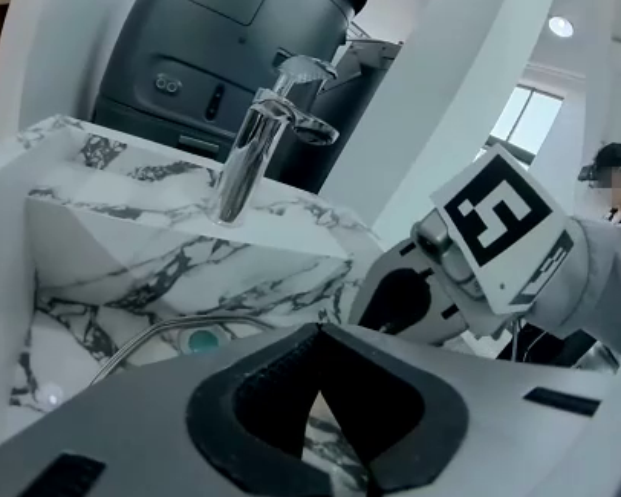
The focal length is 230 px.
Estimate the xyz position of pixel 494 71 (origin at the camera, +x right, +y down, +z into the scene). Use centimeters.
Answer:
(41.9, -38.3, 33.9)

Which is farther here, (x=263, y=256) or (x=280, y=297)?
(x=280, y=297)

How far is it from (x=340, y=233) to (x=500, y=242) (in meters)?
0.29

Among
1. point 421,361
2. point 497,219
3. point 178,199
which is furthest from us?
point 178,199

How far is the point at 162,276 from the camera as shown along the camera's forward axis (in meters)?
0.23

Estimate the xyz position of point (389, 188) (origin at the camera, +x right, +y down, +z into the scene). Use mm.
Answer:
(174, -129, 480)

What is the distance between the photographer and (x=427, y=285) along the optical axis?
175 millimetres

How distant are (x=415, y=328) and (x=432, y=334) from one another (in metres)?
0.01

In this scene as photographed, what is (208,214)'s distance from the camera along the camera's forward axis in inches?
9.82

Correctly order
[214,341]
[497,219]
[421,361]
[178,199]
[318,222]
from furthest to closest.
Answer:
1. [318,222]
2. [214,341]
3. [178,199]
4. [497,219]
5. [421,361]

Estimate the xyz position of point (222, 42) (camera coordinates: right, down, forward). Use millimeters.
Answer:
(-203, -457, 378)

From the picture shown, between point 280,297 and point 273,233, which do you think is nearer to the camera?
point 273,233

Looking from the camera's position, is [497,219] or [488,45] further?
[488,45]

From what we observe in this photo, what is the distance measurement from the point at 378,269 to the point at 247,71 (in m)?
0.55

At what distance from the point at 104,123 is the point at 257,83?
396 millimetres

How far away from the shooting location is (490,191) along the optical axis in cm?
11.7

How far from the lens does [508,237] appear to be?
0.345 ft

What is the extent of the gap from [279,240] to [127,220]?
6.56 inches

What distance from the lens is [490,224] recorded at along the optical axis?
11.6cm

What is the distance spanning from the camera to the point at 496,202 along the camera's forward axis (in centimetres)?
11.3

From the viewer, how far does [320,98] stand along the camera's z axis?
3.007 feet

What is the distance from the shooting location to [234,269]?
0.27m

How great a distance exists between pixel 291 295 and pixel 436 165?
1.363ft
